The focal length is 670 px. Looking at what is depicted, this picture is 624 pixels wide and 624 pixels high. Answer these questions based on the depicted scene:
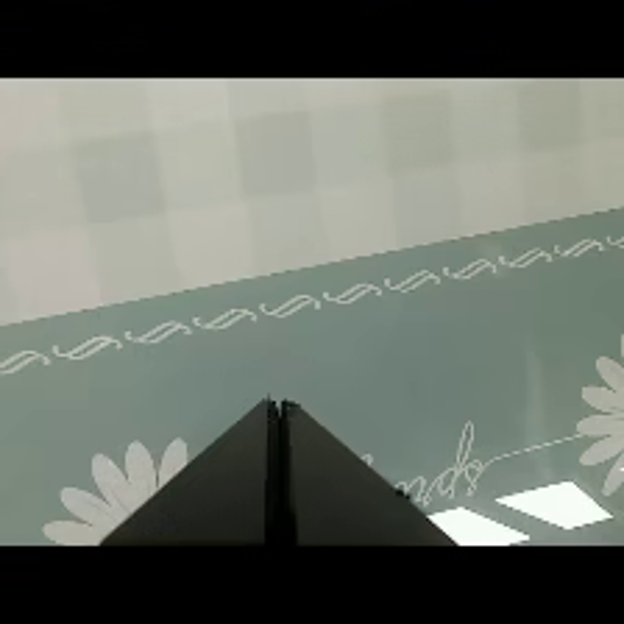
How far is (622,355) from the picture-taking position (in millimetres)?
407

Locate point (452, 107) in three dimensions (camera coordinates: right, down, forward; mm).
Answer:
(87, -116, 358)

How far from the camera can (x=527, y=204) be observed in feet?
1.238

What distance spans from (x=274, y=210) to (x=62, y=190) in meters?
0.103

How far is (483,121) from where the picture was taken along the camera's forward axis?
363 millimetres

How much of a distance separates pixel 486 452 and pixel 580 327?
94 millimetres

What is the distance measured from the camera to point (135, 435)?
0.341 metres

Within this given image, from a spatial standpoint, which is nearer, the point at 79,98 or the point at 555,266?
the point at 79,98

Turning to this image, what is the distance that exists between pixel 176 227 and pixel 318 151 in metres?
0.082

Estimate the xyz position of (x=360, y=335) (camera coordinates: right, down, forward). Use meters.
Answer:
(0.038, 0.007, 0.364)

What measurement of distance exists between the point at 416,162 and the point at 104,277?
0.173 meters

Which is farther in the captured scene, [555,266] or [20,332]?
[555,266]

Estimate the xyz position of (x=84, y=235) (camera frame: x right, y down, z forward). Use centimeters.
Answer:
(-9.9, -4.2, 32.2)

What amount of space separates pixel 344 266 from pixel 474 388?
108mm

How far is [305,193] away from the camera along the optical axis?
0.345m

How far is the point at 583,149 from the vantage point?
381 mm

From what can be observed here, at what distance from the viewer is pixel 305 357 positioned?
1.175 ft

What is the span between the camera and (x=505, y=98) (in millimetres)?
365

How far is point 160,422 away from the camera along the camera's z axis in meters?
0.343

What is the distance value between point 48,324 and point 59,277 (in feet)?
0.078
